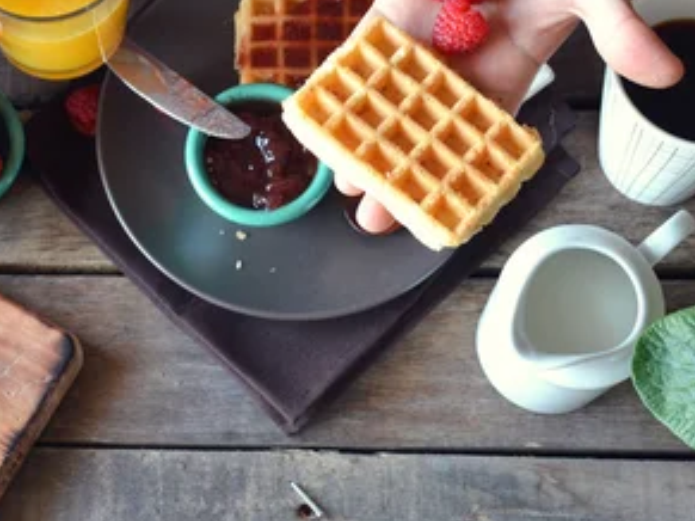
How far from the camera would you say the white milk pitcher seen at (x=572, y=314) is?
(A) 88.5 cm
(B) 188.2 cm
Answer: A
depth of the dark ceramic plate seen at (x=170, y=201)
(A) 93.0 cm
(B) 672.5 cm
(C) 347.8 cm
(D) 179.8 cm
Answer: A
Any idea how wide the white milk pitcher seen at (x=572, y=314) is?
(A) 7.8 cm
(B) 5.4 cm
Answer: A
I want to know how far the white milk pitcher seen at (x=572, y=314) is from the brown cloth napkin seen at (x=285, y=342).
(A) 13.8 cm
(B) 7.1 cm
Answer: A
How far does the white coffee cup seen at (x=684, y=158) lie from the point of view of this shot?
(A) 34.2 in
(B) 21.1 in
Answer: A
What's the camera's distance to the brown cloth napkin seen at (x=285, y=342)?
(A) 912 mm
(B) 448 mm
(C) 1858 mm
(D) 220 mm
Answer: A
